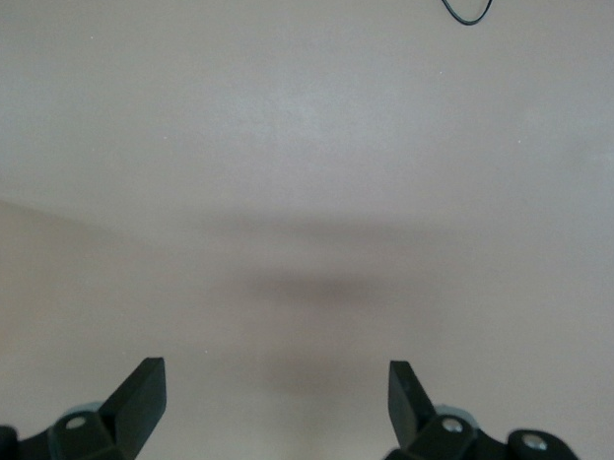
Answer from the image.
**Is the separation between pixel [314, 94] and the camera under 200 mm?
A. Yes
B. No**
B. No

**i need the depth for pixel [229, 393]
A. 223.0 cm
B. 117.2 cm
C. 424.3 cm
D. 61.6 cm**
D. 61.6 cm

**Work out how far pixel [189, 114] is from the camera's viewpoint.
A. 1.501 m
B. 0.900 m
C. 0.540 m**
C. 0.540 m

